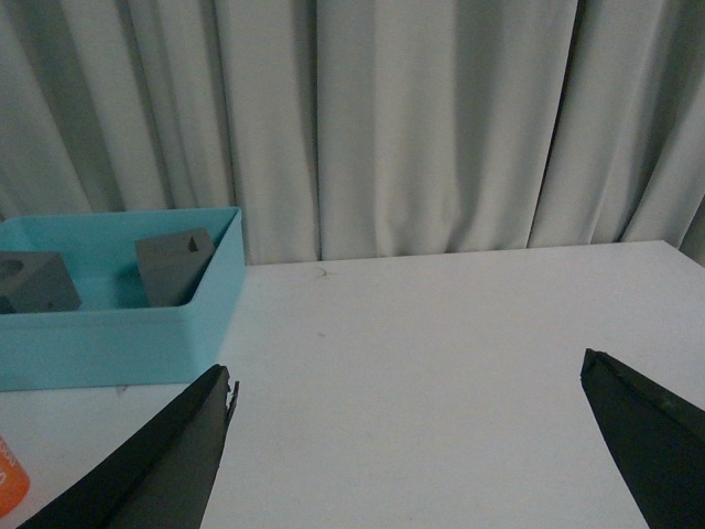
Relative to the camera, the table at 441,310 sits at a depth of 22.1 inches.
Measured in 3D, the distance from point 619,250 to the table at 441,310 is 13.2 inches.
The estimated depth of point 167,51 from the camera is 19.5 inches.
Straight-line distance, point 17,402 to point 452,431: 17.2 inches.
The range from the camera to point 458,353 is 19.5 inches.
The camera's distance to point 689,256 comes out to 27.6 inches.
